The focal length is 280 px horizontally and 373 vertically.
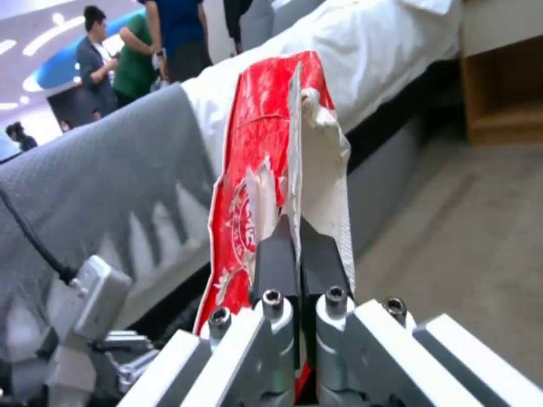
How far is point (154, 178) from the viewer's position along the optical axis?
526mm

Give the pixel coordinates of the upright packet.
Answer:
[254,159]

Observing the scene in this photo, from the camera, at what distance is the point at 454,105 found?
1.42m

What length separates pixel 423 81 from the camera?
1046 mm

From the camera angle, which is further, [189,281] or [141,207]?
[189,281]

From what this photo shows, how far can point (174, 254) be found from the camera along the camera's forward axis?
0.55 meters

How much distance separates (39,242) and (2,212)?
61 millimetres

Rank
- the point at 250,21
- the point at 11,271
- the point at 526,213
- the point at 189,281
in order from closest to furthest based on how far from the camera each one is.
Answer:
the point at 11,271, the point at 189,281, the point at 526,213, the point at 250,21

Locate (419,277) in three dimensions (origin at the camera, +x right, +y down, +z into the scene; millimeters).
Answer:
(387, 151, 723)

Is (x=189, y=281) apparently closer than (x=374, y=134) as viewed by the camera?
Yes

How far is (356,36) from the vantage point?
2.643 feet

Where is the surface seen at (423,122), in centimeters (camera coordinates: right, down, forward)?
(71.9, -27.7, 130.7)

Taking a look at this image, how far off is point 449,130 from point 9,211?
1.58 meters

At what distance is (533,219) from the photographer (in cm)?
71.9

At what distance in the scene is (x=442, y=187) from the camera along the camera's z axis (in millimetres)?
995

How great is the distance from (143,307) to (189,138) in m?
0.27

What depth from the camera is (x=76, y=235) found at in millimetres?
466

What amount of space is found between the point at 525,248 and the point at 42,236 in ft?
3.29
